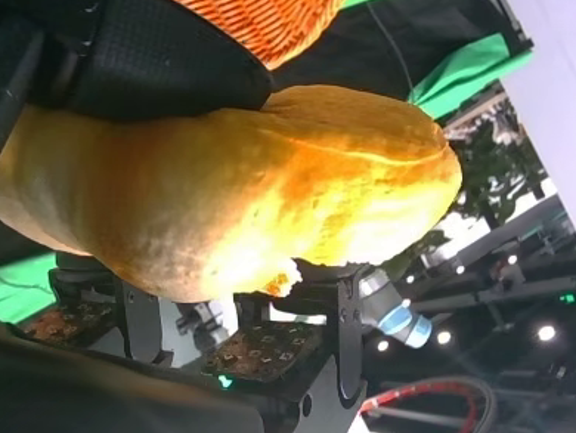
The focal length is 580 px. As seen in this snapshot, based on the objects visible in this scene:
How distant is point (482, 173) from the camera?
14.002ft

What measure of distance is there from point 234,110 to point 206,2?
0.395 meters

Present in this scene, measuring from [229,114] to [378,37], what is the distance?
1033mm

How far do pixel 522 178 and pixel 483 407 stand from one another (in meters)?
1.845

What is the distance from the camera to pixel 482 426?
4.372m

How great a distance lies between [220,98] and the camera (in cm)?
8.7

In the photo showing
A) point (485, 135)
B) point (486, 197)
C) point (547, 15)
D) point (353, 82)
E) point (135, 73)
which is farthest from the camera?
point (486, 197)

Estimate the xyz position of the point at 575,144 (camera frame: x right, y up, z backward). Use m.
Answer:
(1.277, 0.320, -2.596)

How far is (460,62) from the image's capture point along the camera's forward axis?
3.621 feet

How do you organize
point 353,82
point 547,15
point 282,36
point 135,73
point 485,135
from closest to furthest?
point 135,73, point 282,36, point 353,82, point 547,15, point 485,135

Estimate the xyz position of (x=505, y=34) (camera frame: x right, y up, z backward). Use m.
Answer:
(0.426, 0.355, -1.155)

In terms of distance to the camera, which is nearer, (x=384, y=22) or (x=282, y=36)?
(x=282, y=36)

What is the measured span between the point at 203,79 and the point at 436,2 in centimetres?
111.7

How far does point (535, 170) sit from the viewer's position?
4238 mm

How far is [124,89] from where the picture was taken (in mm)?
79

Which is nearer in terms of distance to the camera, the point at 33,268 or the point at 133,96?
the point at 133,96

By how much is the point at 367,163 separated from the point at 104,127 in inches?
1.60

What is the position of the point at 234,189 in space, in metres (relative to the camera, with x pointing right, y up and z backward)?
(-0.008, 0.004, -0.084)

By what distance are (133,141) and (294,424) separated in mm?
54

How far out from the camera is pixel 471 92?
1.230m

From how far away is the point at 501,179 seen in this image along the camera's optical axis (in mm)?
4344

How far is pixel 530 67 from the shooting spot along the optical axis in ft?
8.718

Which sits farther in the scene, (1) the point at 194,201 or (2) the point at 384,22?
(2) the point at 384,22
